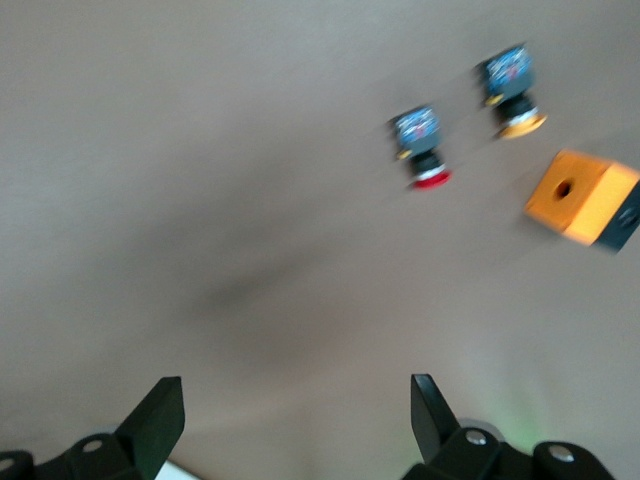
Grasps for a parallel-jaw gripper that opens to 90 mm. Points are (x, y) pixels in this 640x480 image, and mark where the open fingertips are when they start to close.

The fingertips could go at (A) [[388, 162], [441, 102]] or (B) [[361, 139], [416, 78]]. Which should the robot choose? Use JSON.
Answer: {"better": "A", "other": "slips"}

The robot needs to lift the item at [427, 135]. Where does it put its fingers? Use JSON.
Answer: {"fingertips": [[390, 158], [444, 137]]}

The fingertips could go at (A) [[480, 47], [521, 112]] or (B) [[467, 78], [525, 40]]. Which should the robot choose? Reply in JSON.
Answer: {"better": "B", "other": "finger_hits_object"}

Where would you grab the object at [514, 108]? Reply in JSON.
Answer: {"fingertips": [[474, 126], [543, 84]]}

